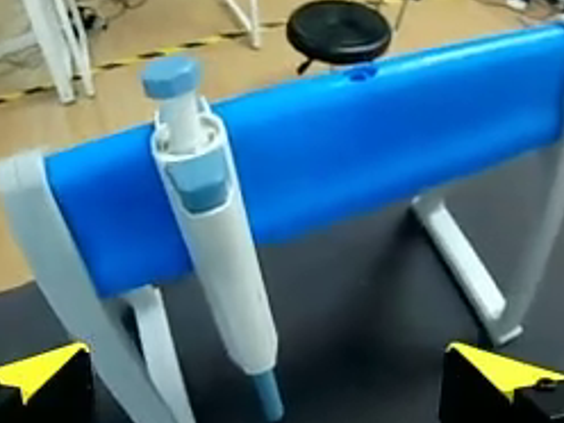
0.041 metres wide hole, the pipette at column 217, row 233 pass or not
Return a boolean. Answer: true
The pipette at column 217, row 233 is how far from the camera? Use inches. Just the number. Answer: 6.3
